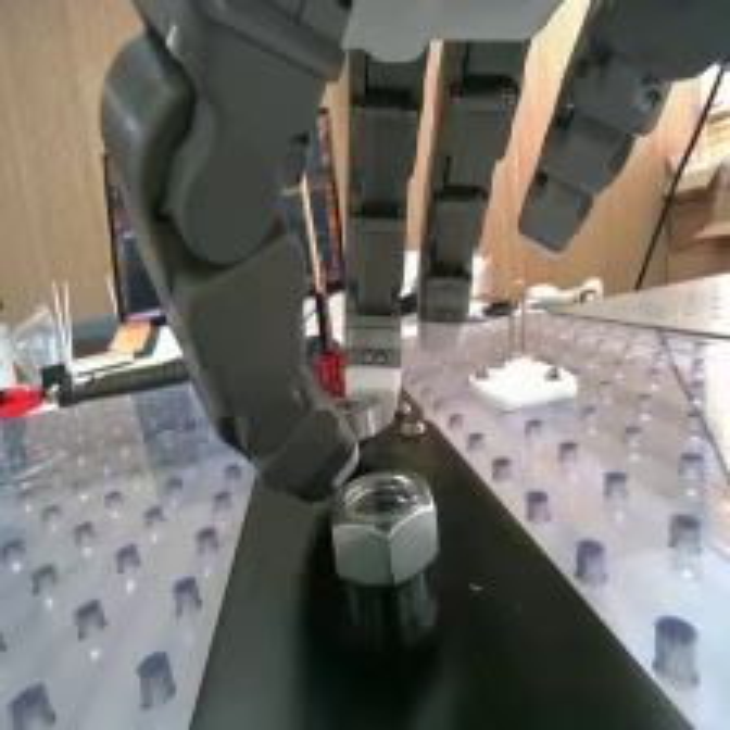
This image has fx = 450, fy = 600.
[request] What's the camera's distance to the steel nut (cm)? Format: JSON
[reply] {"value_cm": 7.4}
[request] What's the camera's distance to the black plate (cm)? Format: JSON
[reply] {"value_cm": 7.8}
[request] What's the camera's distance to the bearing (cm)? Format: JSON
[reply] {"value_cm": 14.5}
[request] What would you say the width of the steel nut is (cm)? Format: JSON
[reply] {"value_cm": 1.8}
